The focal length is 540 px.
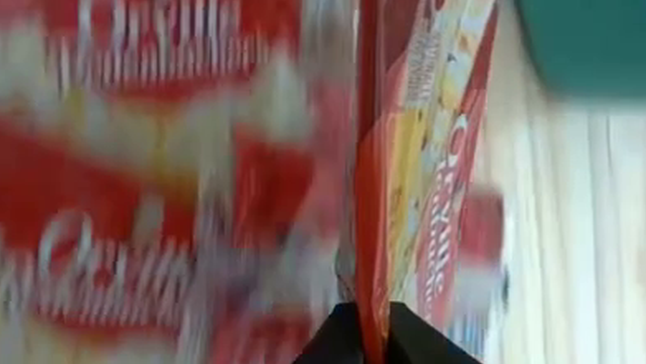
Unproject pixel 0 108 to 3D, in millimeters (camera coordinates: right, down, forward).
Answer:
(-93, -21, 157)

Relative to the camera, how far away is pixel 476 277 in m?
0.263

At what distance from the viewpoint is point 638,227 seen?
1.217ft

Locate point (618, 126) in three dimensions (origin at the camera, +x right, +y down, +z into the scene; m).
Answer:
(0.195, -0.036, 0.357)

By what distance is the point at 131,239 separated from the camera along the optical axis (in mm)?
172

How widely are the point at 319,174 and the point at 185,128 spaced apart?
0.179 ft

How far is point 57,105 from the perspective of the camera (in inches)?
6.48

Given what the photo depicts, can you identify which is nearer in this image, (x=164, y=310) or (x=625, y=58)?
(x=164, y=310)

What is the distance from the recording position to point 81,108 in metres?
0.168

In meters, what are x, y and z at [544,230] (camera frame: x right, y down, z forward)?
(0.131, 0.029, 0.316)

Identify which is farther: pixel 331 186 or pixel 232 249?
pixel 331 186

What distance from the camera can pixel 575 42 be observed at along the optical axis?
0.880 ft

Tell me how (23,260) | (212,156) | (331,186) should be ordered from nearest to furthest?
1. (23,260)
2. (212,156)
3. (331,186)

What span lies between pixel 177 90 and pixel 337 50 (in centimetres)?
6.9

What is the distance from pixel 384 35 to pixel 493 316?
0.229 metres

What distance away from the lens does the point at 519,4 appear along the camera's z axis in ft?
0.946

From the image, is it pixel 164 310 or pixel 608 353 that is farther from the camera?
pixel 608 353

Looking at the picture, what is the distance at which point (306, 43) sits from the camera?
0.211 m

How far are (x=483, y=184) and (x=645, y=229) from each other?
0.170 metres

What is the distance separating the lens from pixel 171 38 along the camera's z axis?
0.602 ft

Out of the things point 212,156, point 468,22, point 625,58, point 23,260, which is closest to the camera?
point 468,22

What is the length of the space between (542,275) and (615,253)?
7.8 cm
